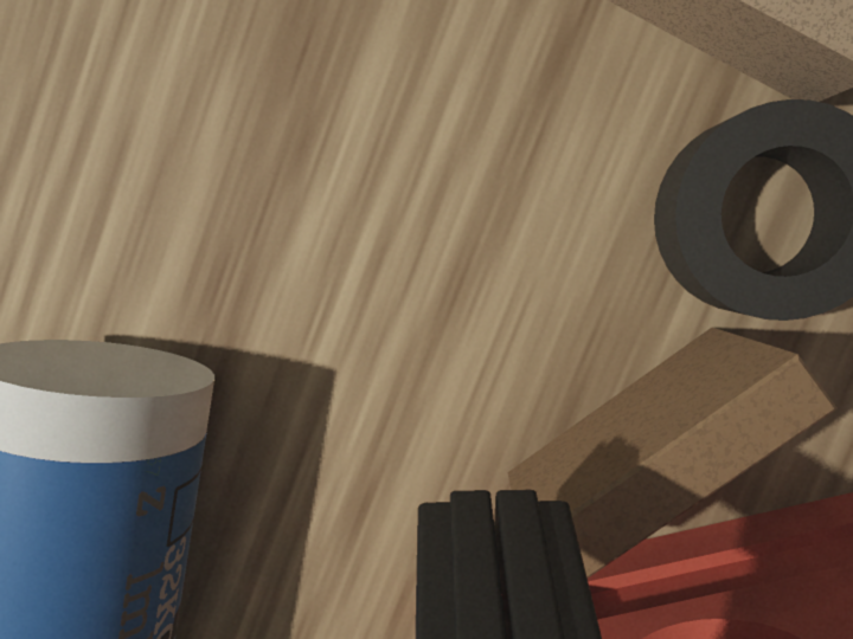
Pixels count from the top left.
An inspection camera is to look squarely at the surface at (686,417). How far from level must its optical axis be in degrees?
0
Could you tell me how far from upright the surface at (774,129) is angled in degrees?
90
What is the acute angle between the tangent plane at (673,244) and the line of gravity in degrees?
1
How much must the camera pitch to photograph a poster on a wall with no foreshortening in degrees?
83
